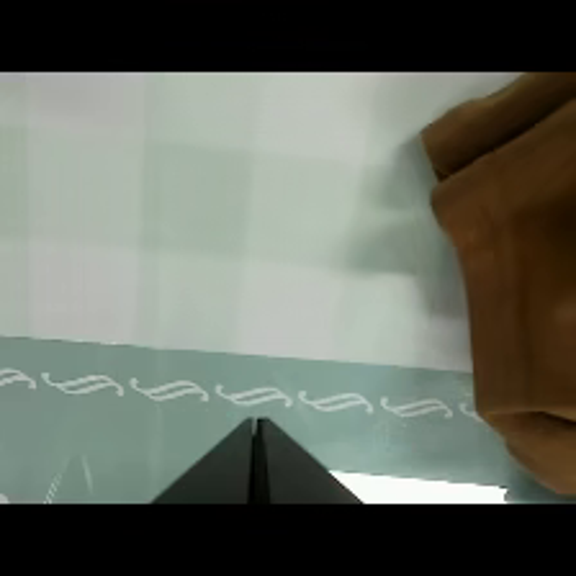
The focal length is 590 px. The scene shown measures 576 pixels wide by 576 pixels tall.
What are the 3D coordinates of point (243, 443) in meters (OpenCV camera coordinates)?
(-0.002, 0.036, 0.170)

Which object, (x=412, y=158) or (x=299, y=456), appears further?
(x=412, y=158)

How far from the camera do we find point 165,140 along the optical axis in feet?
0.732

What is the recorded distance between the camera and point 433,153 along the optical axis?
0.752 ft

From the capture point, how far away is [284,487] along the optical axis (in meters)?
0.142

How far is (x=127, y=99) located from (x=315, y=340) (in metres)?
0.124

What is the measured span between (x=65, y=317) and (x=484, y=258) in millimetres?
177

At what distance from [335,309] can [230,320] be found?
4.6 centimetres

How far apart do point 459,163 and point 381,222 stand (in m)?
0.037

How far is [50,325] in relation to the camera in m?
0.248

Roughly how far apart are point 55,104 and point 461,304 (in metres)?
0.185

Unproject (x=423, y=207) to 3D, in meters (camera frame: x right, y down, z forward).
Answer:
(0.071, -0.046, 0.241)

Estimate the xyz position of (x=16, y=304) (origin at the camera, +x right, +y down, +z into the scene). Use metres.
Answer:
(-0.096, -0.006, 0.244)

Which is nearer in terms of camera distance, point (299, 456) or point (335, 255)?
point (299, 456)

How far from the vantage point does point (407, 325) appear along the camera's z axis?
0.261m

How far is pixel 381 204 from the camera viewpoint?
0.238 metres

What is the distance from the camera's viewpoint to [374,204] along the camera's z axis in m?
0.238

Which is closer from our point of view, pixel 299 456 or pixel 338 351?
pixel 299 456

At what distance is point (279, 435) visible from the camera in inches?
7.00

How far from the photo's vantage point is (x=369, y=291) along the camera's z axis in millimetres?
253

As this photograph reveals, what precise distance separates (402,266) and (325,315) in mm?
39
